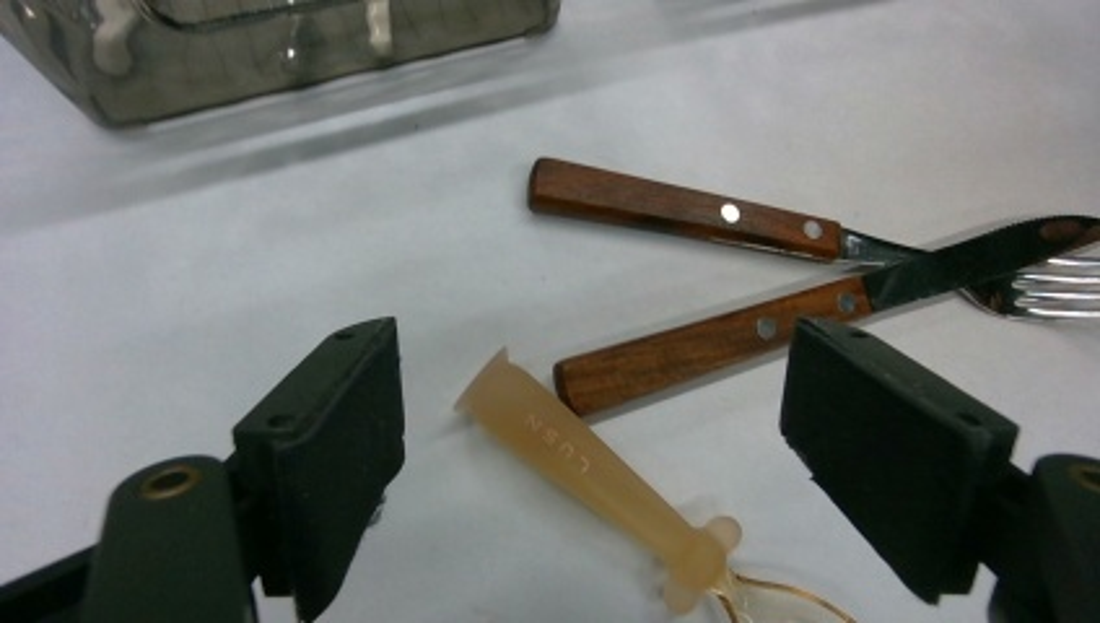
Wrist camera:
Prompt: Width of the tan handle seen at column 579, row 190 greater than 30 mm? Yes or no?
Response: No

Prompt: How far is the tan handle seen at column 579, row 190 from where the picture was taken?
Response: Roughly 16.8 cm

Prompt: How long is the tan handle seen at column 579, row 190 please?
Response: Roughly 9.8 cm

